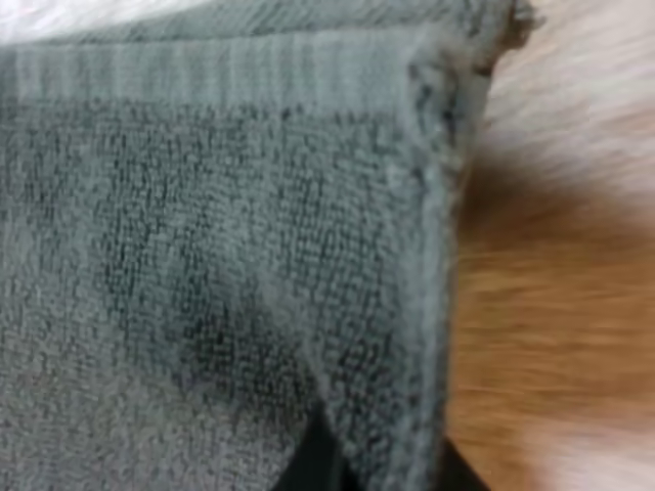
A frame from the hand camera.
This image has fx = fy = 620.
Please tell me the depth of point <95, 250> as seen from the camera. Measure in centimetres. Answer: approx. 16 centimetres
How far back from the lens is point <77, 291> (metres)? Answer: approx. 0.16 metres
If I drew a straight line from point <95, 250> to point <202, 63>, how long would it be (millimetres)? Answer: approx. 54 millimetres
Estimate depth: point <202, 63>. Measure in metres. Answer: approx. 0.14 metres
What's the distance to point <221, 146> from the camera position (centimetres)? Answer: approx. 14 centimetres
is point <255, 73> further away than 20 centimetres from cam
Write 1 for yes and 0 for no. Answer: 0
